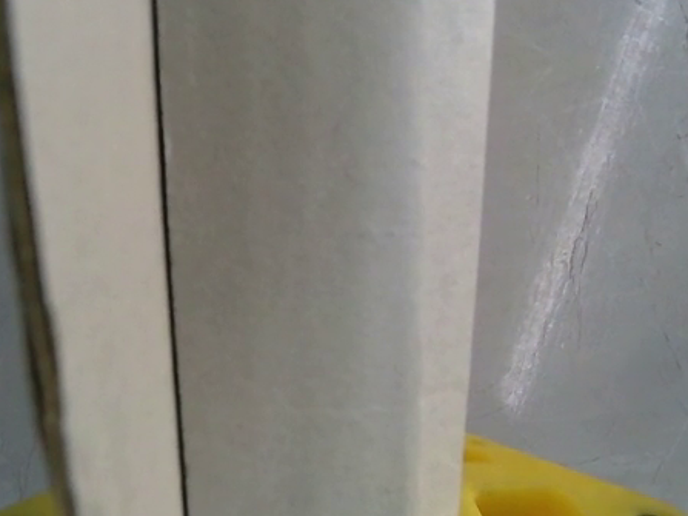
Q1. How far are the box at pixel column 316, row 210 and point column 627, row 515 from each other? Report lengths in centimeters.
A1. 4.9 cm

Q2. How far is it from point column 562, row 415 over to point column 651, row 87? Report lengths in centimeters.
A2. 10.4 cm

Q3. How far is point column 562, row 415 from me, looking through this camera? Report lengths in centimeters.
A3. 19.8 cm

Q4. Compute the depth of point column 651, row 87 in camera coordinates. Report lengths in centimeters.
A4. 17.4 cm

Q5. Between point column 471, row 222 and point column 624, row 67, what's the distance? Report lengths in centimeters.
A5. 15.2 cm

